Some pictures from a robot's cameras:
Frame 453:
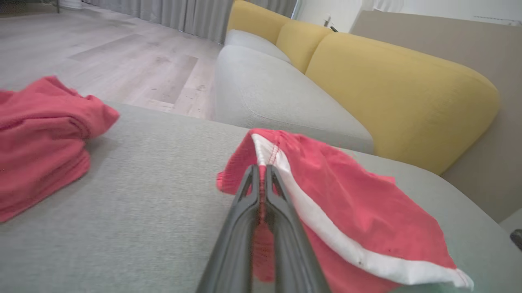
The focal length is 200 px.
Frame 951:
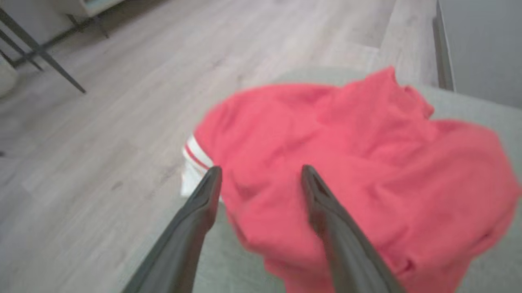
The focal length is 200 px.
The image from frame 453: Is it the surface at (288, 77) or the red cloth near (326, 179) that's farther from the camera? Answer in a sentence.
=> Of the surface at (288, 77) and the red cloth near (326, 179), the more distant from the viewpoint is the surface at (288, 77).
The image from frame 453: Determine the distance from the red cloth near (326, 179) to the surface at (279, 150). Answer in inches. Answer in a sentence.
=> A string stretched from the red cloth near (326, 179) to the surface at (279, 150) would measure 1.9 inches.
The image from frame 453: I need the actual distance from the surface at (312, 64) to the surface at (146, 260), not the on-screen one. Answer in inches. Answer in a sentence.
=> The surface at (312, 64) and the surface at (146, 260) are 64.5 inches apart.
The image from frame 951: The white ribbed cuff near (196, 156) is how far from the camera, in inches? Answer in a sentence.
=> The camera sees the white ribbed cuff near (196, 156) at a depth of 5.9 inches.
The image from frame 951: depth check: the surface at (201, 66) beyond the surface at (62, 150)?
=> Yes
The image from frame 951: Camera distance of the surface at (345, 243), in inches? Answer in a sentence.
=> The distance between the lens and the surface at (345, 243) is 2.6 inches.
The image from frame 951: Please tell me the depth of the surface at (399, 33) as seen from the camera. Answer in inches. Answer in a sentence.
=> The estimated depth of the surface at (399, 33) from the camera is 39.0 inches.
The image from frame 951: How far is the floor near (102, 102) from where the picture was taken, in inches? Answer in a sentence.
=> The floor near (102, 102) sits 34.0 inches from the camera.
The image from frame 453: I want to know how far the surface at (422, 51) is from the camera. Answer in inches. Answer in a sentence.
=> The camera is separated from the surface at (422, 51) by 40.6 inches.
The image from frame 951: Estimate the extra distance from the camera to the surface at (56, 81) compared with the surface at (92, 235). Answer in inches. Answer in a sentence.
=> The extra depth of the surface at (56, 81) over the surface at (92, 235) is 17.8 inches.
